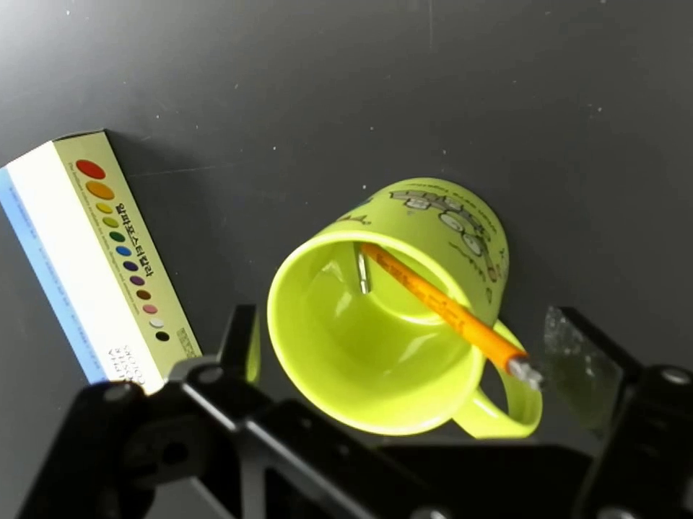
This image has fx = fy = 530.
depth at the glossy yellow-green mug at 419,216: 21 cm
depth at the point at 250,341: 13 cm
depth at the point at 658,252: 25 cm
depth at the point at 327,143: 29 cm
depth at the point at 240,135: 30 cm
